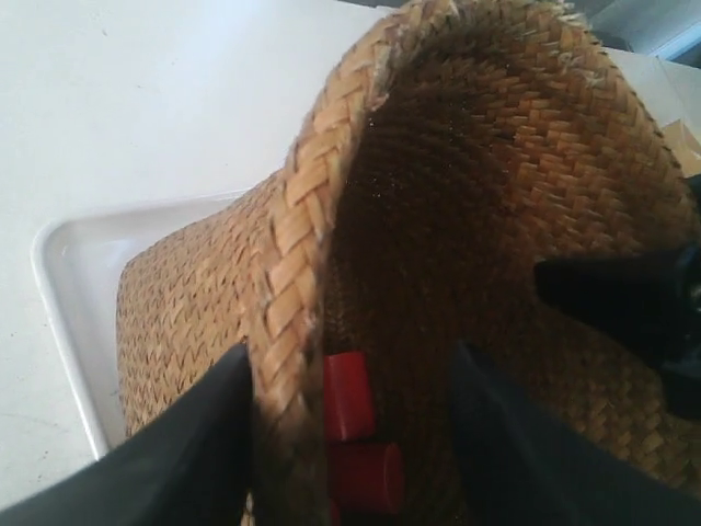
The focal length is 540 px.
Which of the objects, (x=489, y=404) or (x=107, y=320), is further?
(x=107, y=320)

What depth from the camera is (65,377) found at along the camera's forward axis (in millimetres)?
313

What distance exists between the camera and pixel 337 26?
0.65m

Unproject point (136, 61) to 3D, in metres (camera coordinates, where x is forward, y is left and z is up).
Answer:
(0.451, 0.176, 0.147)

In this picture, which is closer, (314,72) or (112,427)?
(112,427)

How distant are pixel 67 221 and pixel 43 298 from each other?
2.04 inches

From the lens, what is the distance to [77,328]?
0.33m

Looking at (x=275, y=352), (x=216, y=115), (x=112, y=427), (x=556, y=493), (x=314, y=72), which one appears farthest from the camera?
(x=314, y=72)

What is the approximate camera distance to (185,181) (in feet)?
1.38

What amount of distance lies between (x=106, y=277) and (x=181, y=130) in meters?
0.15

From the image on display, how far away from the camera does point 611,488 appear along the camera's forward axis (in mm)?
66

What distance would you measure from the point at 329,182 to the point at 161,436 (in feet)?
0.16

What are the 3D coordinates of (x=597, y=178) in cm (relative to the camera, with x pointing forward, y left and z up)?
(20.3, -9.3, 2.3)

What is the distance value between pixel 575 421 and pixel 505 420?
15.6cm

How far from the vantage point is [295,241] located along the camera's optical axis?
0.09 metres

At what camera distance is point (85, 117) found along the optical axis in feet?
1.31

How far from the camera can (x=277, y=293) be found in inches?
3.53
